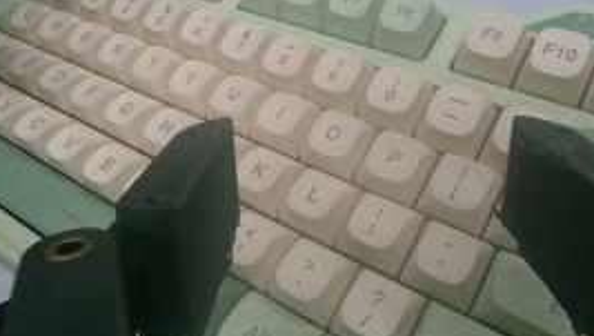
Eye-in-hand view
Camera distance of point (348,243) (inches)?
4.8 inches.

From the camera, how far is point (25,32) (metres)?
0.205 metres.

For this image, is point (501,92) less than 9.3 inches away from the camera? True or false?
True.

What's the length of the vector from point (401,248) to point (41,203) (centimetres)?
11.1 centimetres.

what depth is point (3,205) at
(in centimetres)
16.4 centimetres.

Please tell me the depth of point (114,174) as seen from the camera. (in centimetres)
15.2 centimetres.

